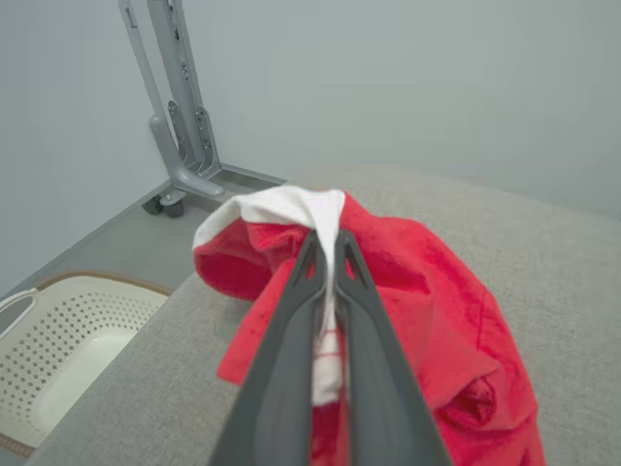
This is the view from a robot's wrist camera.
In terms of distance to the camera, between the point at column 567, row 175 and the floor seen at column 118, row 239 the larger belongs to the floor seen at column 118, row 239.
The estimated depth of the metal stand seen at column 180, row 116 from the camera is 85 centimetres.
From the lens, the white perforated basket seen at column 93, row 317 is about 58 centimetres away.
The point at column 165, row 183 has a depth from the camera of 85 centimetres.
The z-distance from the camera to the point at column 457, row 171 is 65 centimetres.
